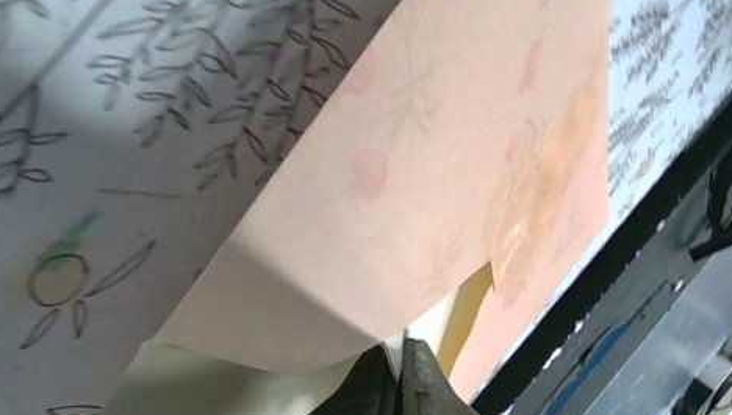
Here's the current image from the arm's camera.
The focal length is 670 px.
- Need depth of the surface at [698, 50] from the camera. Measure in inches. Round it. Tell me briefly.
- The camera sees the surface at [698, 50] at a depth of 8 inches.
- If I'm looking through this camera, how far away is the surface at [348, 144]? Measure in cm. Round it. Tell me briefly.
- The z-distance from the camera to the surface at [348, 144] is 11 centimeters.
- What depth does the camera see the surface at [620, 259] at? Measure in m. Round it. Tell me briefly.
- Looking through the camera, the surface at [620, 259] is about 0.28 meters away.
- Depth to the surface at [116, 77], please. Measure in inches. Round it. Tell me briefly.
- The camera is separated from the surface at [116, 77] by 3 inches.
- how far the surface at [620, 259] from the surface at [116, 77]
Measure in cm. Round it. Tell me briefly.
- Straight-line distance, the surface at [620, 259] to the surface at [116, 77]: 24 centimeters.
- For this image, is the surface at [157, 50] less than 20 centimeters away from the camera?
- yes
